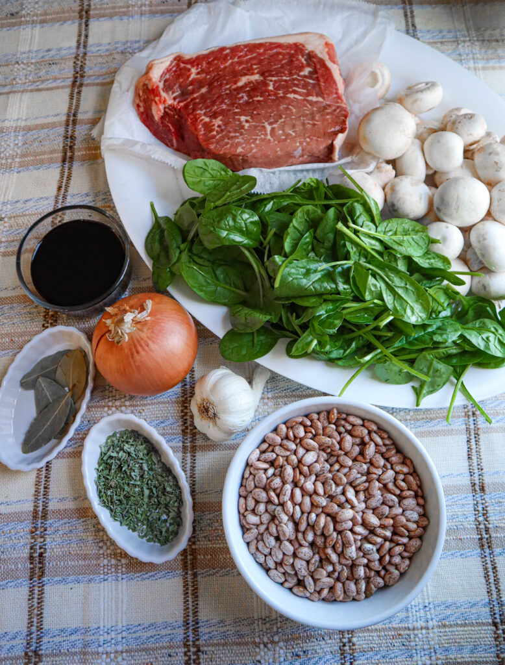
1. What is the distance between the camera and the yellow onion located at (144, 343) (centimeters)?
Roughly 56.5 cm.
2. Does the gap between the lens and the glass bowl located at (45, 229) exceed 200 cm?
No.
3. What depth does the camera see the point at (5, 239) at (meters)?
Roughly 0.660 m.
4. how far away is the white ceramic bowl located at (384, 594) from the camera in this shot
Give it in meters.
Roughly 0.524 m.
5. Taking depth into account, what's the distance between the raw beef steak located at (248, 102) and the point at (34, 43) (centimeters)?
Roughly 23.8 cm.
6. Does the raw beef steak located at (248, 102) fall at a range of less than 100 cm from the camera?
Yes.
